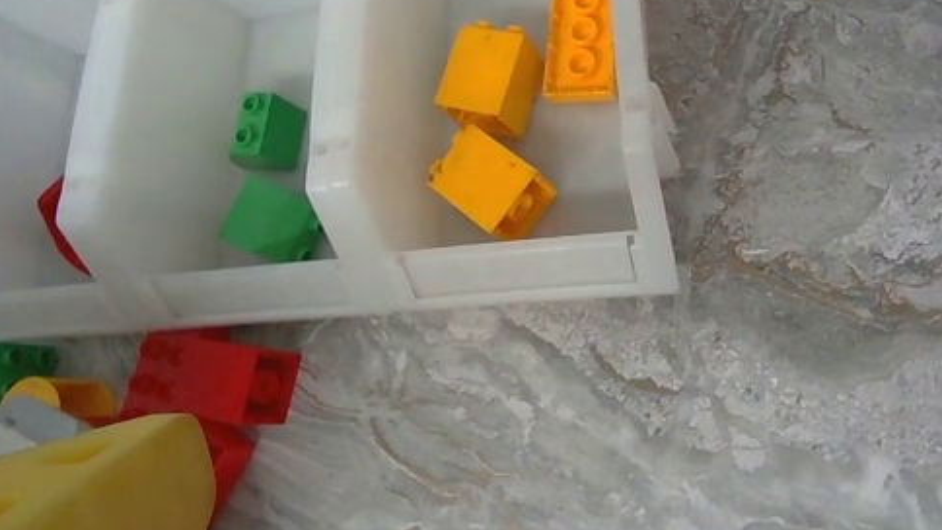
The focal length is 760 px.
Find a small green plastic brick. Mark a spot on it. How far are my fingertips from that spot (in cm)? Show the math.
Where the fingertips would meet: pixel (583, 446), depth ≈ 9.3 cm
Small green plastic brick: pixel (271, 225), depth ≈ 34.5 cm
Ahead = object depth - fingertip depth = 34.5 - 9.3 = 25.2 cm
Right of the fingertips ≈ -13.9 cm
Down from the fingertips ≈ -0.5 cm
Distance = √(ahead² + right² + down²) = √(25.2² + (-13.9)² + (-0.5)²) = 28.8 cm
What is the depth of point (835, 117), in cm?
31.5
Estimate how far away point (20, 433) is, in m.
0.242
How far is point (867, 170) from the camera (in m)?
0.304
